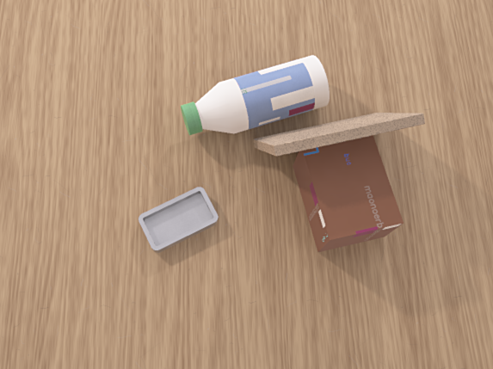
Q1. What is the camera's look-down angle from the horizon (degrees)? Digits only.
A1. 72

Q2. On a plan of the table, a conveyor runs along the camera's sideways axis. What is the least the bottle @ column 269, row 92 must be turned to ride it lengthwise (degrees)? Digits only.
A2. 19

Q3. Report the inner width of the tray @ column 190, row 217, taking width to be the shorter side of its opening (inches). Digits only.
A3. 1.2

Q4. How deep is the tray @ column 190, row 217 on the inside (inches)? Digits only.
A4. 0.3

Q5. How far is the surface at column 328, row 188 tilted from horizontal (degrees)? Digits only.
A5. 0

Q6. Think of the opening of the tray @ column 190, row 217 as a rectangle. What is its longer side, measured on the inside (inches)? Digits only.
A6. 2.4

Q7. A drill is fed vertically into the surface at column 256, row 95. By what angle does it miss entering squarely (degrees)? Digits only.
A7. 17

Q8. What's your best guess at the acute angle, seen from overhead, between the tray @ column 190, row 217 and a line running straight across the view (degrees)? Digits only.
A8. 28

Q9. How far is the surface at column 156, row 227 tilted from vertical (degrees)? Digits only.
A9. 90

